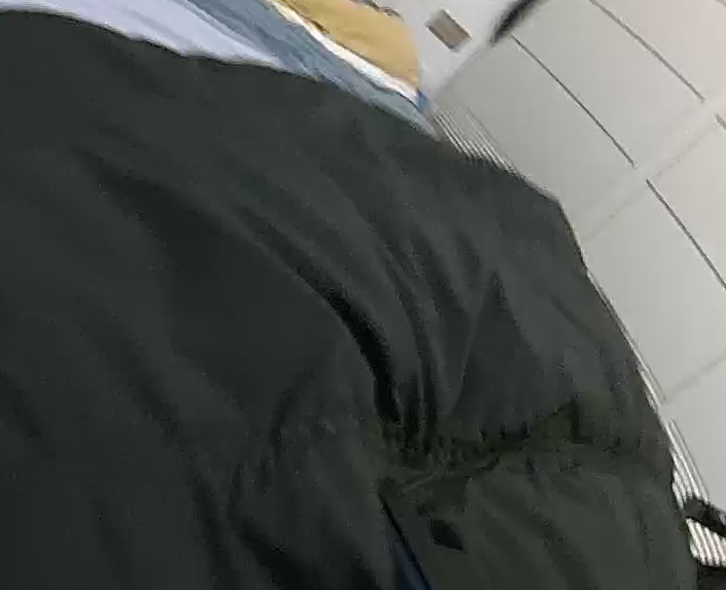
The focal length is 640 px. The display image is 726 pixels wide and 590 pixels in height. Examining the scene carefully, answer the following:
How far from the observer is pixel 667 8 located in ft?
5.607

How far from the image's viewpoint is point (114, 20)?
49.5cm

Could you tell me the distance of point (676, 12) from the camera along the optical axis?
1.691m

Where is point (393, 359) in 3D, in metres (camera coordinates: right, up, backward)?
(0.007, -0.013, -0.134)

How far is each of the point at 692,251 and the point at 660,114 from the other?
0.422m

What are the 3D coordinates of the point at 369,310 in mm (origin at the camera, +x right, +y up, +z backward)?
(1, -3, -135)

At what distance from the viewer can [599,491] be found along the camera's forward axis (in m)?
0.164

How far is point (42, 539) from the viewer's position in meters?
0.080

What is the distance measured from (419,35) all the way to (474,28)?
0.704ft

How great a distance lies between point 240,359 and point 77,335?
0.096 ft

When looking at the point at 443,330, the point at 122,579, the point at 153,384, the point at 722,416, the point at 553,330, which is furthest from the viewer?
the point at 722,416

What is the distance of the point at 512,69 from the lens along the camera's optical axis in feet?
6.784

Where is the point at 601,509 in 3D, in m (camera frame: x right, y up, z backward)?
(0.068, -0.056, -0.158)

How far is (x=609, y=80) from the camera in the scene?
181.8 centimetres

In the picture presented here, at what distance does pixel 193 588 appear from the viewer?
0.279 feet

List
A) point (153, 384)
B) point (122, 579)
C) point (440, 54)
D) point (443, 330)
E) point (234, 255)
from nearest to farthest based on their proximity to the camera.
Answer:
point (122, 579)
point (153, 384)
point (234, 255)
point (443, 330)
point (440, 54)

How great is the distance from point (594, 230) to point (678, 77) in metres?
0.549

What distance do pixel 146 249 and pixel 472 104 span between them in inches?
85.36

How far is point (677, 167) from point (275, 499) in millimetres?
1841

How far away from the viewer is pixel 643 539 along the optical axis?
16.3cm

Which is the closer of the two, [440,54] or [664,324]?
[664,324]

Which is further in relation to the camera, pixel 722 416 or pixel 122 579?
pixel 722 416

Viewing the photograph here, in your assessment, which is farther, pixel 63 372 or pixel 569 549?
pixel 569 549
